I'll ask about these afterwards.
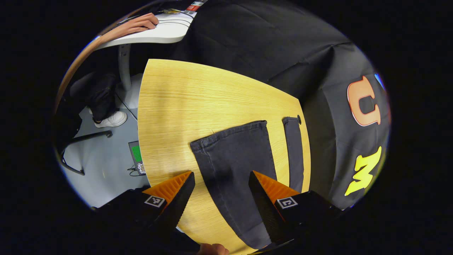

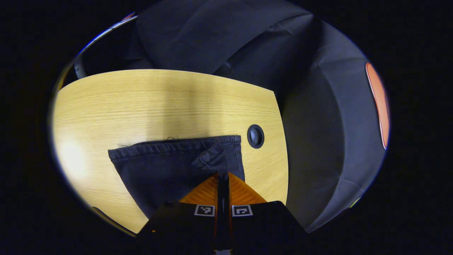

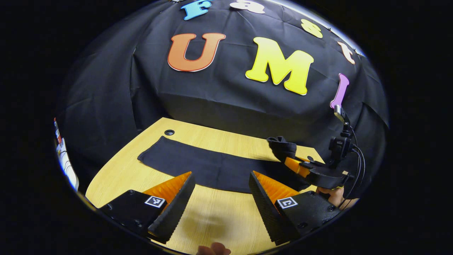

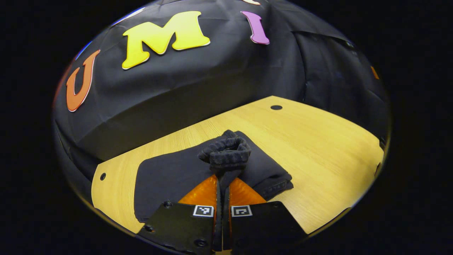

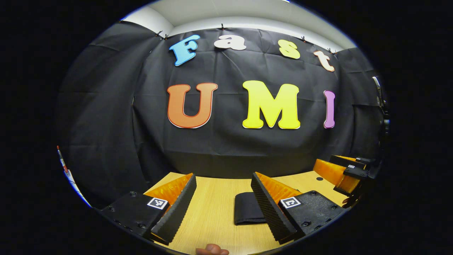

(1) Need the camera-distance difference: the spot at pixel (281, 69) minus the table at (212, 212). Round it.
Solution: 23 cm
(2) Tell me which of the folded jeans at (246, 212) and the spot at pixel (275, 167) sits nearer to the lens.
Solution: The folded jeans at (246, 212)
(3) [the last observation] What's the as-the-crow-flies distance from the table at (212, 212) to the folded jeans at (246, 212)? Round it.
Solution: 13 cm
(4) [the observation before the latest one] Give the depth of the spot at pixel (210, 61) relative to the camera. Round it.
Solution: 37 cm
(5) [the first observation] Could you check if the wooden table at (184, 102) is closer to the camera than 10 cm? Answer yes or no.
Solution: No
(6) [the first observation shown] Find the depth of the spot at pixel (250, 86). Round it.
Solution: 29 cm
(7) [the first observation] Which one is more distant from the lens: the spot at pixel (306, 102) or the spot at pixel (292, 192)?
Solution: The spot at pixel (306, 102)
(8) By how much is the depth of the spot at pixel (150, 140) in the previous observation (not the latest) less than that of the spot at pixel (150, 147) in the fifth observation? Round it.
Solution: 20 cm
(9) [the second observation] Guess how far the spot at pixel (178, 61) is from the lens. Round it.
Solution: 44 cm
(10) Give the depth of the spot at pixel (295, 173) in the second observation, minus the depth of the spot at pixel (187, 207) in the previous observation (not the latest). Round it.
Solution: 20 cm
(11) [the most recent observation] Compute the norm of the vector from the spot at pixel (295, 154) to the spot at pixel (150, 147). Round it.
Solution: 91 cm
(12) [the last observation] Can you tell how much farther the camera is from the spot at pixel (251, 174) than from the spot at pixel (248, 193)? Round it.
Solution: 17 cm
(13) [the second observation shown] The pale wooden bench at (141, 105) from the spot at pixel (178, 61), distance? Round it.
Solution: 48 cm
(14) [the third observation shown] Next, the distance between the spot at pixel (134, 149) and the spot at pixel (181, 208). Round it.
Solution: 45 cm
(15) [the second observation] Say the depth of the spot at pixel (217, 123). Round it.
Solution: 21 cm
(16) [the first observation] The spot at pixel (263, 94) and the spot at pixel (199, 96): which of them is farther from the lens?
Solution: The spot at pixel (263, 94)
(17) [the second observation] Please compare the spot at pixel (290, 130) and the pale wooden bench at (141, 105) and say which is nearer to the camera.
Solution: The pale wooden bench at (141, 105)
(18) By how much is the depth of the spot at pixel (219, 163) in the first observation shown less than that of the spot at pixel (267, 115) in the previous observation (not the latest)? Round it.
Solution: 21 cm
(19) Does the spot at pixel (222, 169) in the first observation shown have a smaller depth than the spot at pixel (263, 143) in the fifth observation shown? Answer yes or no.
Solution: Yes
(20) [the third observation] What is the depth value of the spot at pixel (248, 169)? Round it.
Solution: 43 cm
